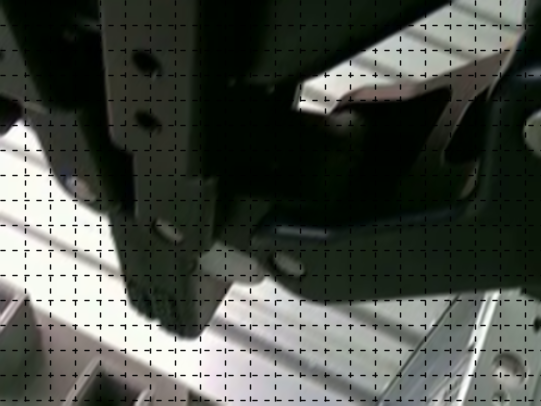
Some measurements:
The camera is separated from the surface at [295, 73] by 8.8 cm.
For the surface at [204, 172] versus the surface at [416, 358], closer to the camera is the surface at [204, 172].
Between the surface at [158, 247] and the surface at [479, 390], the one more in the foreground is the surface at [158, 247].
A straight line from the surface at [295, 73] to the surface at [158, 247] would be 5.6 cm long.
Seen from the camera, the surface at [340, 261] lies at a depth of 10.9 cm.
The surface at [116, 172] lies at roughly 12.1 cm from the camera.
